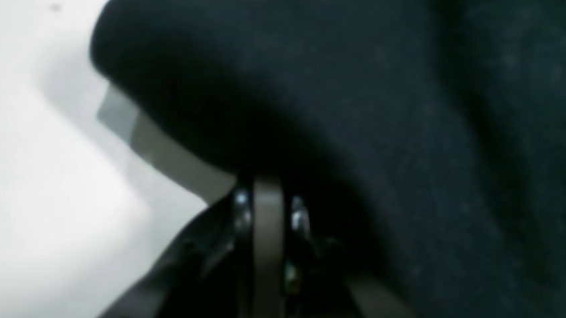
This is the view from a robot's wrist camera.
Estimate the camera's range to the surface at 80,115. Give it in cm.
11.1 cm.

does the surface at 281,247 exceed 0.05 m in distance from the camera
Yes

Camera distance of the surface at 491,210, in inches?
I'd estimate 5.3 in.

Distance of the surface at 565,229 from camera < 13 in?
Yes

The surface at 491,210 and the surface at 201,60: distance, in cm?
It's about 11.4 cm.

